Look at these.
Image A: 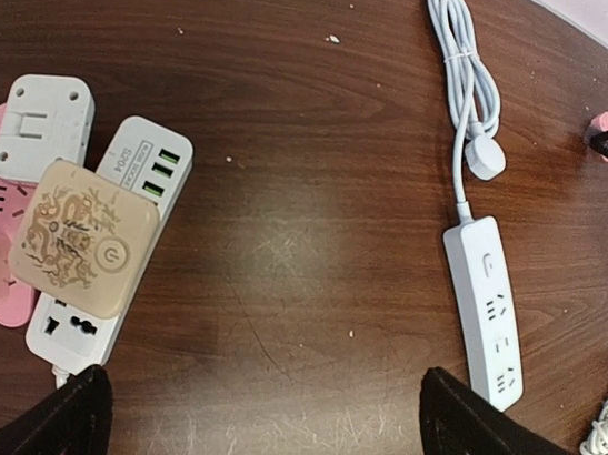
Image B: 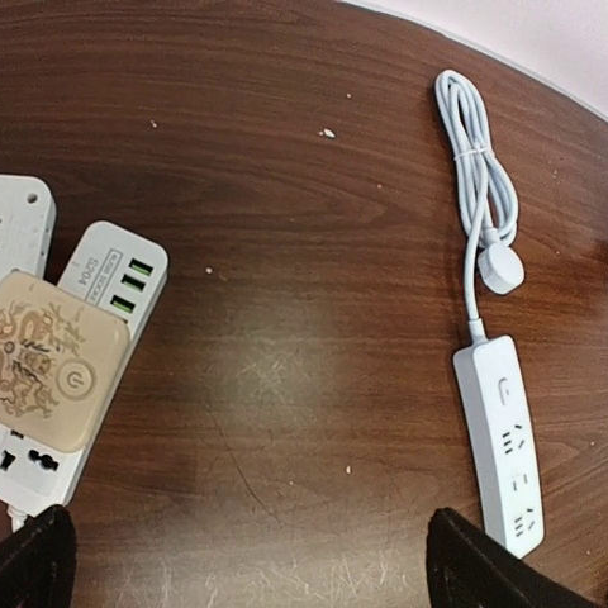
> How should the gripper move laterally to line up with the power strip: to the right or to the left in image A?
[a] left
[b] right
b
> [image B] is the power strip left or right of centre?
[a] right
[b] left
a
